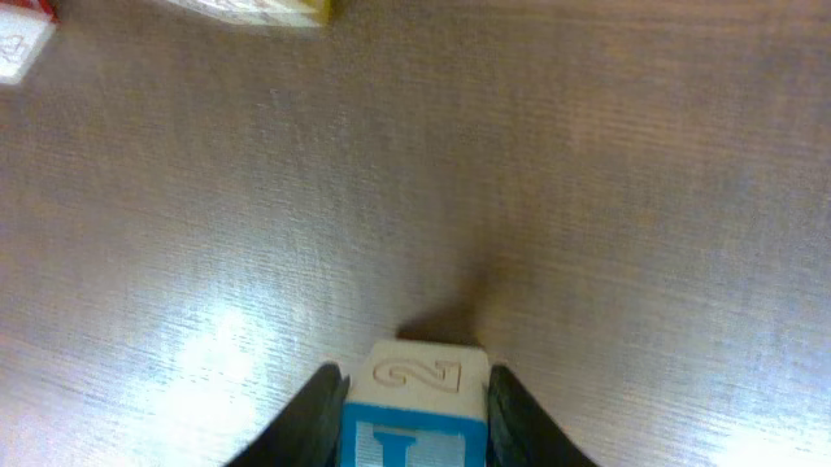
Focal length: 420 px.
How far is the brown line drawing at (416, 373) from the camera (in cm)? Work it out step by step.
Physical size: about 1.9 cm
Edge pixels: (373, 369), (459, 377)
Size in pixels = sqrt((459 - 373)^2 + (377 - 369)^2) = 86 px
Distance from the camera = focal length * physical size / size in pixels = 420 * 1.9 / 86 = 9.3 cm
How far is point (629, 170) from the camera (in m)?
0.093
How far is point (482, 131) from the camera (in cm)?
10.2
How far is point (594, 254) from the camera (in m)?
0.099
